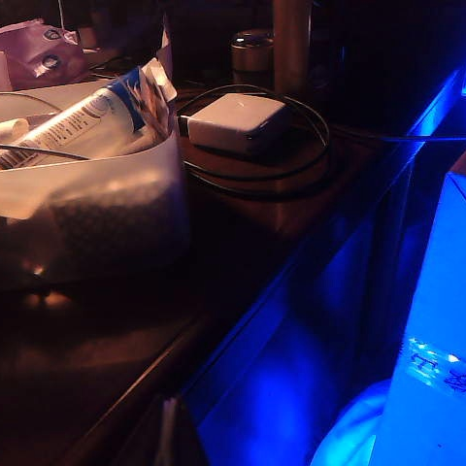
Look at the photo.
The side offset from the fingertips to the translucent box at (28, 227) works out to 10 centimeters left.
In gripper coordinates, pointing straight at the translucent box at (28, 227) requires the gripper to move down.
